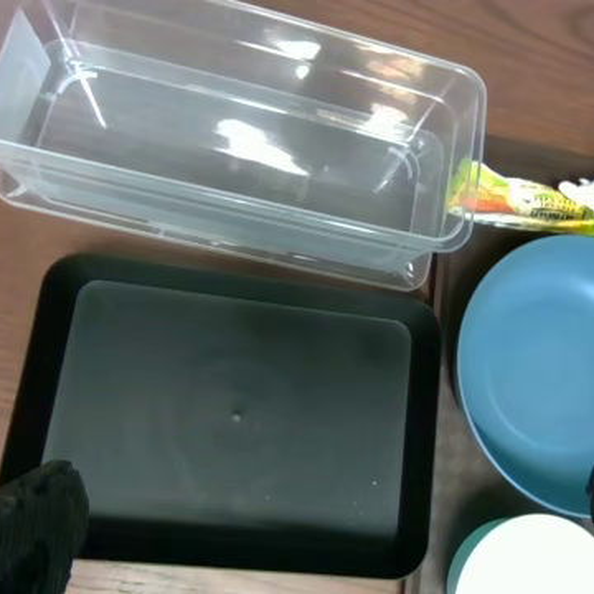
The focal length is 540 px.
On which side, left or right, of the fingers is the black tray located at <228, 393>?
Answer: left
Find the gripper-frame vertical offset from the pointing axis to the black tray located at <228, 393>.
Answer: 15.8 cm down
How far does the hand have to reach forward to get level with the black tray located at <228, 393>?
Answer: 24.4 cm
